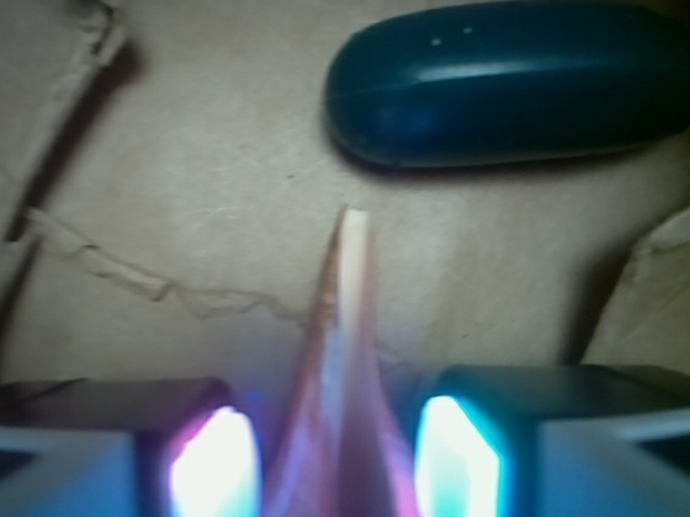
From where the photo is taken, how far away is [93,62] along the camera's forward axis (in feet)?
0.208

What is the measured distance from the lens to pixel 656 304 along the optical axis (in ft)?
0.239

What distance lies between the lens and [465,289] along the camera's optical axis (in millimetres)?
77

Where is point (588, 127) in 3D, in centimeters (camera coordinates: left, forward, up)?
(-3.8, 6.4, 2.0)

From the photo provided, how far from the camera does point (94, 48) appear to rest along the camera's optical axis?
0.063 meters

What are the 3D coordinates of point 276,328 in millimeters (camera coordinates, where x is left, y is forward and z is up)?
(12, 72, -12)

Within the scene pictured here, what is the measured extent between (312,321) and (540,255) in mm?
45

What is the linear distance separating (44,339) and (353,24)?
0.079 meters

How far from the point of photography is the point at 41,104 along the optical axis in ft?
0.210

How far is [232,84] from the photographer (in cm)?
7.2

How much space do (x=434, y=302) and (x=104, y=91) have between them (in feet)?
0.234

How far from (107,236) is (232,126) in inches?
1.17

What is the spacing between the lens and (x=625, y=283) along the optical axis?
0.220 feet

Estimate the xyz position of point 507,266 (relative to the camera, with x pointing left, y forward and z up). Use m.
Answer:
(-0.031, 0.078, -0.002)

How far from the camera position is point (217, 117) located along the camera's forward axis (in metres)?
0.072

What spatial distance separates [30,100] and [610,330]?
0.354 ft

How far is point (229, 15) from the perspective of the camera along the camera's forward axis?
0.236 ft
